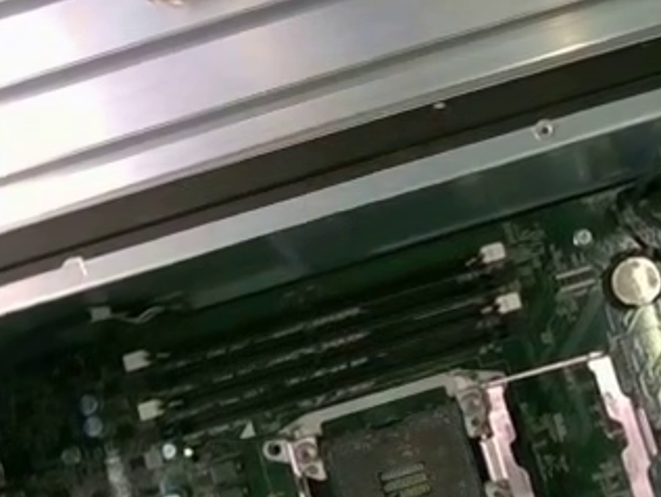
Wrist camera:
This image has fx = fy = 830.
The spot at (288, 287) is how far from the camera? About 0.342 m.
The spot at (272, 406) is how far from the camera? About 0.335 m.
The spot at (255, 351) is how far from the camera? About 0.338 m.
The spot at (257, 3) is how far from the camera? About 0.385 m.
